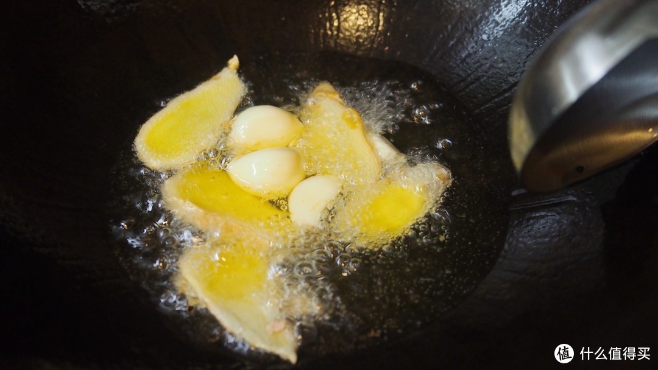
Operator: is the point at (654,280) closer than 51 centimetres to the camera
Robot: yep
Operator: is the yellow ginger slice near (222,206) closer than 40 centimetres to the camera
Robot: yep
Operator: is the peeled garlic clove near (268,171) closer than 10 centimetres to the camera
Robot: nope
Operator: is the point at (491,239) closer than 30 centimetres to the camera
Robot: yep
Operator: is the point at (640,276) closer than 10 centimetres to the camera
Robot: nope
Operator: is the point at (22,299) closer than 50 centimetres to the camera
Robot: yep
